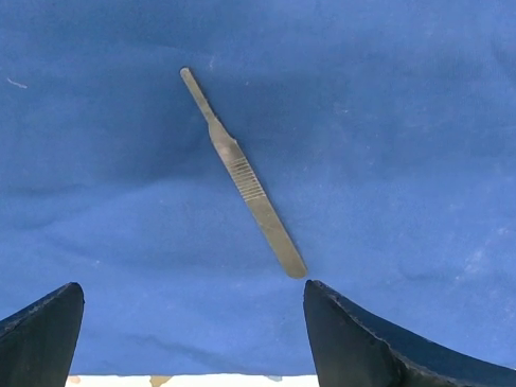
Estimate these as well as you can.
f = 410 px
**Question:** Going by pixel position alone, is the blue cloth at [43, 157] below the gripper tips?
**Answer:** No.

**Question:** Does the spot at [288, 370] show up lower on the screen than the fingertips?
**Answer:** Yes.

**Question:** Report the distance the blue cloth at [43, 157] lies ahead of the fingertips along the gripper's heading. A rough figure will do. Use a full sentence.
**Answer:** Depth-wise, along the approach, the blue cloth lies in front of the fingers by 6 cm.

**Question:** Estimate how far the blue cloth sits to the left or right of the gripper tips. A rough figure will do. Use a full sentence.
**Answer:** To line the gripper up with the blue cloth, it needs to move 7 cm left.

